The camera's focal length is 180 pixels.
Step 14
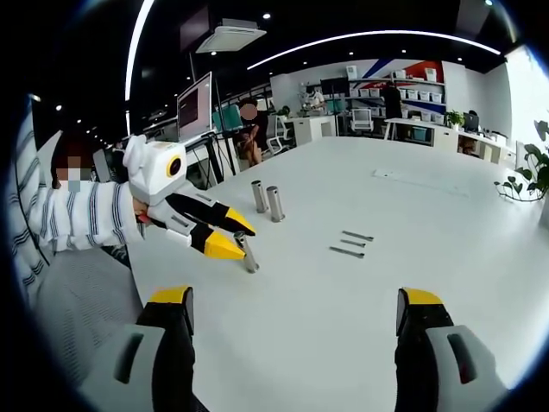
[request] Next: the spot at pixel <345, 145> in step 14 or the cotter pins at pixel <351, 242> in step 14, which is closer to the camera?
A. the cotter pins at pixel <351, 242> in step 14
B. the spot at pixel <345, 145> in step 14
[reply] A. the cotter pins at pixel <351, 242> in step 14
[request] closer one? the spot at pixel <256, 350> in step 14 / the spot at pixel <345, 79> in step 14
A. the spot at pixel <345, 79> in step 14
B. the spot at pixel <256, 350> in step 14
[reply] B. the spot at pixel <256, 350> in step 14
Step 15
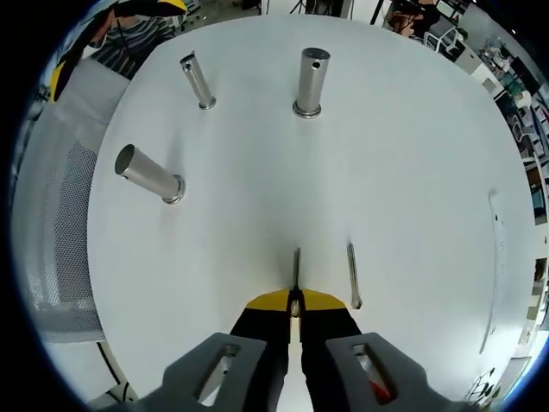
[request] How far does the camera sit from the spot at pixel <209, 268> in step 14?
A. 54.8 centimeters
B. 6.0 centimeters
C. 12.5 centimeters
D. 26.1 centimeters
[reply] D. 26.1 centimeters
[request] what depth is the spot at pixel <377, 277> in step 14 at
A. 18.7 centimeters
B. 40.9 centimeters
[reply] A. 18.7 centimeters
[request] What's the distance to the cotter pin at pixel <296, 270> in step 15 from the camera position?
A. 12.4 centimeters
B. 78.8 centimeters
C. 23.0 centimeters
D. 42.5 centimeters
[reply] A. 12.4 centimeters
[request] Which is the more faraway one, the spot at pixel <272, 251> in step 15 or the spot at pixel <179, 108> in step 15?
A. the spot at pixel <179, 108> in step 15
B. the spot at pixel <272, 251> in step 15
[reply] A. the spot at pixel <179, 108> in step 15
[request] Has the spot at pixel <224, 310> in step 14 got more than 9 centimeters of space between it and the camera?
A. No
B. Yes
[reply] B. Yes
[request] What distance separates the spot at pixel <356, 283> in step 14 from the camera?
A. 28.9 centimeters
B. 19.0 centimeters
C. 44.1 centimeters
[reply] B. 19.0 centimeters
